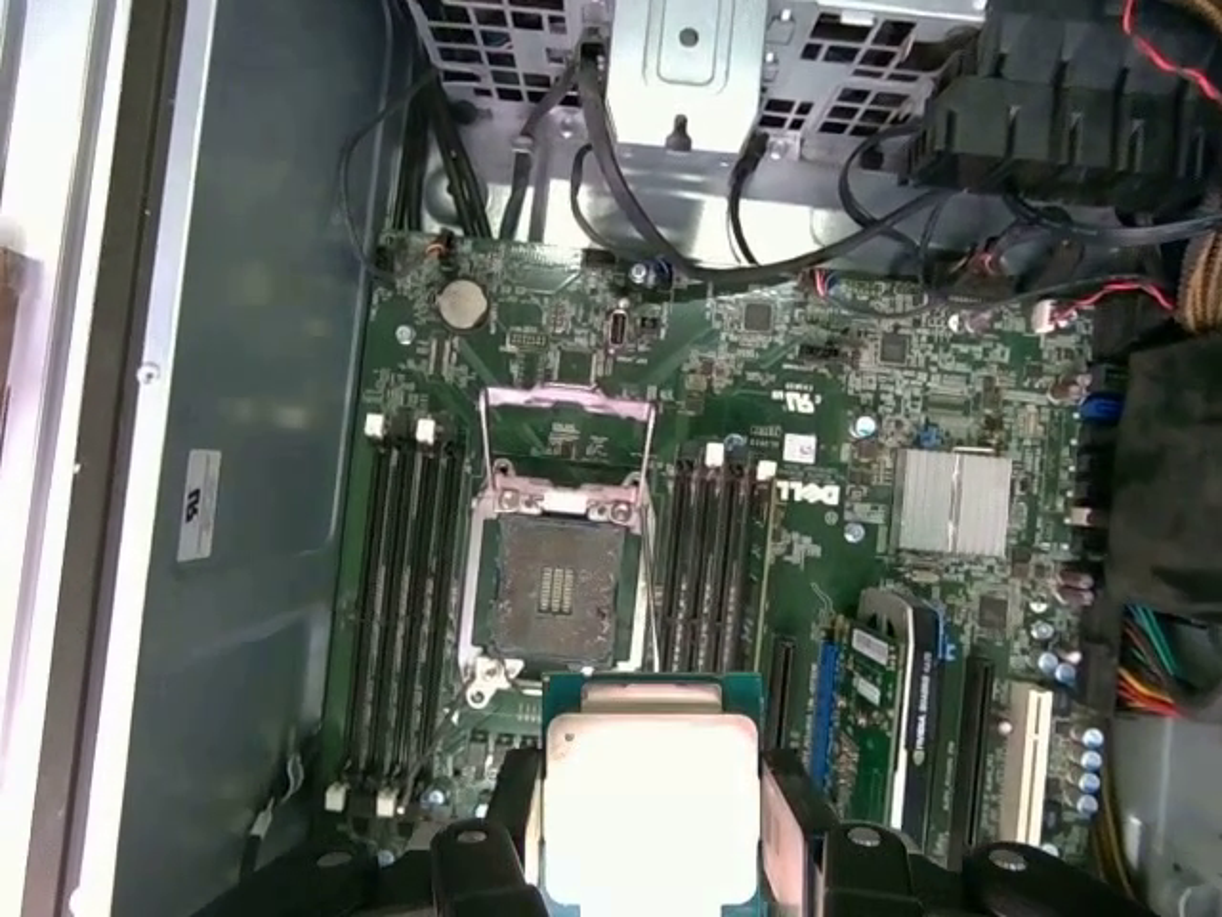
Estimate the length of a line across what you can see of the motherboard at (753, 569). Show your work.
Real span ≈ 30.6 cm
Endpoints: (345, 536), (1081, 597)
Span in pixels = √((1081 − 345)² + (597 − 536)²) = 739 px
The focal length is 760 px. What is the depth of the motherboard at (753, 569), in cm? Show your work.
Depth = focal length × real span ÷ span in pixels = 760 × 30.6 ÷ 739 = 31.5 cm
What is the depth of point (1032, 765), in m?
0.299
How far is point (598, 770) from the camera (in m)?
0.149
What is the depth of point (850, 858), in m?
0.104
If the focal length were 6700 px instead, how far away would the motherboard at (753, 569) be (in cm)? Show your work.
Depth = focal length × real span ÷ span in pixels = 6700 × 30.6 ÷ 739 = 277.4 cm
